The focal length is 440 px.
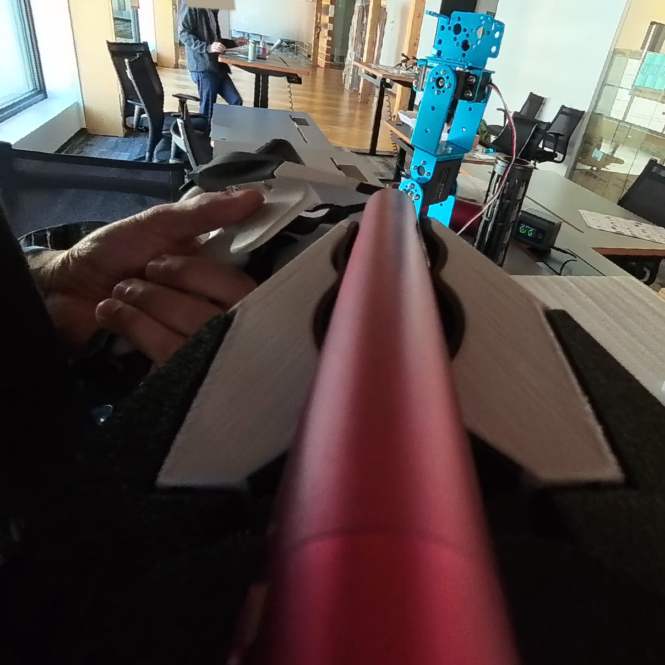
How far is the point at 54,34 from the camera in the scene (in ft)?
12.909

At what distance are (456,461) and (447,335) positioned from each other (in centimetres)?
4.3

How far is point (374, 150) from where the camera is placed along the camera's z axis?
13.946 feet

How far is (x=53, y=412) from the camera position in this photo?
0.713 ft

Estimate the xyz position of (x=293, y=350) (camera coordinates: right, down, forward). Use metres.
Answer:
(-0.007, 0.002, 0.088)

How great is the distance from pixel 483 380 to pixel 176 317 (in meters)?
0.157

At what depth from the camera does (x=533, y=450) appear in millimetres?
66

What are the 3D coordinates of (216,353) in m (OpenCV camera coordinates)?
(-0.021, 0.003, 0.089)

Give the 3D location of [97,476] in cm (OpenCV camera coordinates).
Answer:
(-3.2, 1.9, 7.3)

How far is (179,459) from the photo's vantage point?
0.073 meters

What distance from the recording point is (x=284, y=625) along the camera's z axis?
0.170 feet

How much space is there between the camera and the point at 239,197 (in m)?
0.234

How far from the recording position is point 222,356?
0.290 ft

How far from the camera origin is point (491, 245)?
0.638 meters
